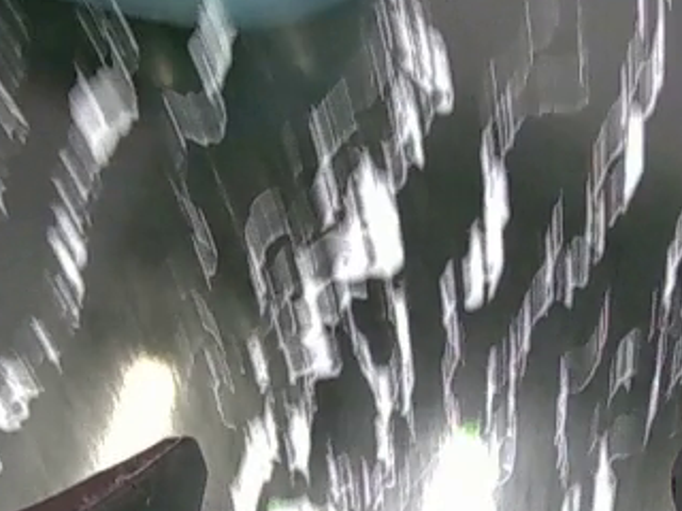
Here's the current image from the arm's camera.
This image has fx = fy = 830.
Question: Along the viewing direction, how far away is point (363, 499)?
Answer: 36.8 cm

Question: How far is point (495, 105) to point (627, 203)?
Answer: 7.9 cm

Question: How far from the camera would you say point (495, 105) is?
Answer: 39.7 cm

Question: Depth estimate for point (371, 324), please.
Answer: 37.9 cm

